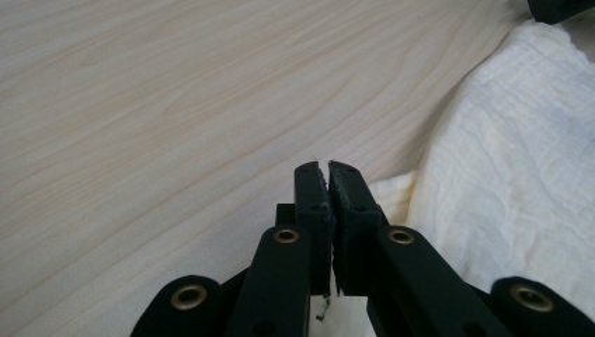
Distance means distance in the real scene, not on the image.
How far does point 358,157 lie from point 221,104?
8.7 cm

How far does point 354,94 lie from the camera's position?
19.2 centimetres

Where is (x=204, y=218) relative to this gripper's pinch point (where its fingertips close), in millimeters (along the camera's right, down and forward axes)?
(-54, 16, 33)

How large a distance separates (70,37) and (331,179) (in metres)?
0.219

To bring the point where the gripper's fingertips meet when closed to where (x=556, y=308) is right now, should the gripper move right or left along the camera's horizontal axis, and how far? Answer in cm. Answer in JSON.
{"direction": "right", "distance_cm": 3.6}

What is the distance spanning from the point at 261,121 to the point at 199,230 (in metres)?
0.071

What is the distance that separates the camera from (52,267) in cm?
13.2

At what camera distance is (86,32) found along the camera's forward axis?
0.211 metres

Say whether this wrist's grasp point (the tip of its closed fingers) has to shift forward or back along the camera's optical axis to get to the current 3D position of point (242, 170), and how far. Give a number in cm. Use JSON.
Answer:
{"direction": "forward", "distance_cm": 4.7}

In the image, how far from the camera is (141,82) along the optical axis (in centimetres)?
19.0

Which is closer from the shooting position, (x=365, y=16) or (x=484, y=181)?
(x=484, y=181)

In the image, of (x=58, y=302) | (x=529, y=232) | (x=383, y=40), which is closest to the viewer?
(x=58, y=302)

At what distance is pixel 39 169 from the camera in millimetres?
156

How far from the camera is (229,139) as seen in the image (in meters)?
0.170

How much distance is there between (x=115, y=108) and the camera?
0.178 meters

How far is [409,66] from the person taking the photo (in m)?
0.208

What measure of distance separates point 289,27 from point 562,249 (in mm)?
211

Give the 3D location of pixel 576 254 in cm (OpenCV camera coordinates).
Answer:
(13.2, 4.1, 14.4)

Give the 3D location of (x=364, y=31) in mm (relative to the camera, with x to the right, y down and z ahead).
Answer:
(49, -102, 226)

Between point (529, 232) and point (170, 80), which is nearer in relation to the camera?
point (529, 232)

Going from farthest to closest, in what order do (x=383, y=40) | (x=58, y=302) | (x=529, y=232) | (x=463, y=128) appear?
(x=383, y=40), (x=463, y=128), (x=529, y=232), (x=58, y=302)

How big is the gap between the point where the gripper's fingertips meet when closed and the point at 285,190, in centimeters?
4.5

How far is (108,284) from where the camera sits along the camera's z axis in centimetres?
12.9

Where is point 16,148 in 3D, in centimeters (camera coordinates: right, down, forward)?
(-15.0, -1.1, 16.2)

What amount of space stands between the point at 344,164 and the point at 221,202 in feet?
0.231

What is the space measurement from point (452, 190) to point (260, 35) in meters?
0.163
